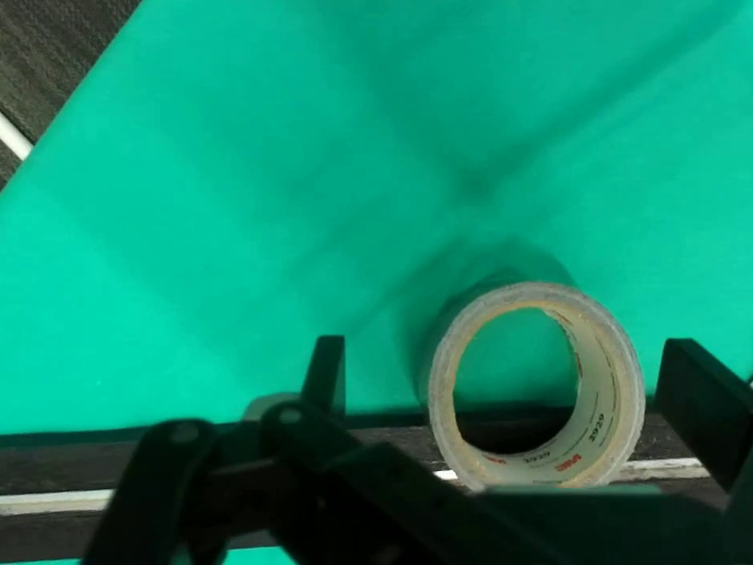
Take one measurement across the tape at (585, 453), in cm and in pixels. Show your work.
Physical size ≈ 9.4 cm
Opposite edges: (426, 388), (643, 381)
Size in pixels = √((643 − 426)² + (388 − 381)²) = 217 px
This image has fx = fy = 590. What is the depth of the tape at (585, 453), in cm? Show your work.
Distance = focal length × physical size ÷ size in pixels = 590 × 9.4 ÷ 217 = 25.6 cm
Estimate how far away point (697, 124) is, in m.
0.282
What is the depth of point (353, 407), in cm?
31.2
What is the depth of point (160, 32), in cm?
25.1
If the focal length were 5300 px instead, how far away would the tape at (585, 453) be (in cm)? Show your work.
Distance = focal length × physical size ÷ size in pixels = 5300 × 9.4 ÷ 217 = 229.6 cm
